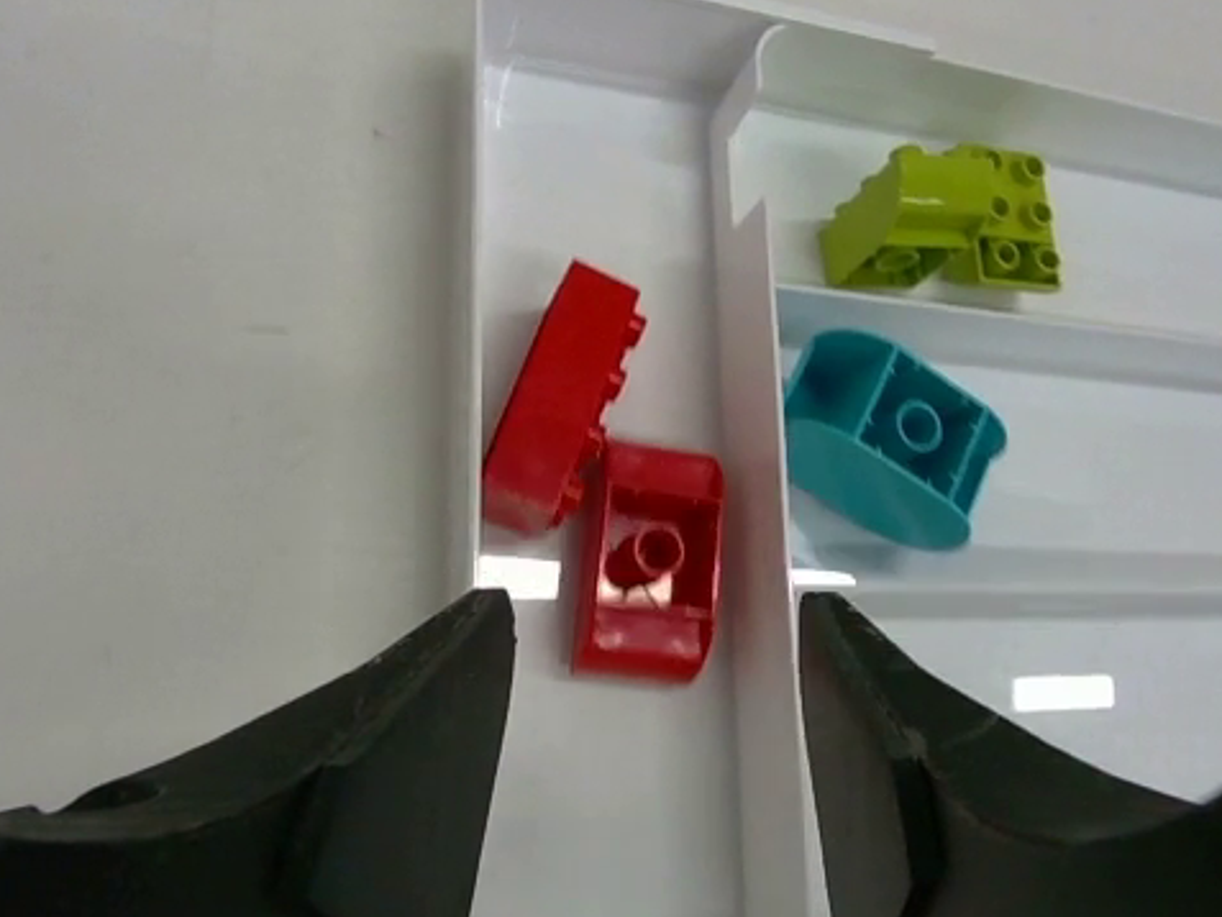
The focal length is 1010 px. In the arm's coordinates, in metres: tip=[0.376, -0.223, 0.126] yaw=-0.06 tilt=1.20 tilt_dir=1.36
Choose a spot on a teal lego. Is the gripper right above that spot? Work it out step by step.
Teal lego: at (895, 434)
Where the gripper would land: (527, 687)
Gap right in the image ~ 0.083 m
Gap up in the image ~ 0.062 m
Image right, in the arm's axes = (cos(yaw), sin(yaw)) = (cos(-0.06), sin(-0.06)) = (0.998, -0.060)
Image up, in the arm's axes = (-sin(yaw), cos(yaw)) = (0.060, 0.998)
Move = gap right * image right + gap up * image up = 0.083 * (0.998, -0.060) + 0.062 * (0.060, 0.998) = (0.087, 0.057) m
Target = tip + move = (0.376, -0.223) + (0.087, 0.057) = (0.463, -0.166) m
Length of the move = sqrt(0.087**2 + 0.057**2) = 0.104 m
Lined up (within 0.02 m)? 0.104 >= 0.02, so no
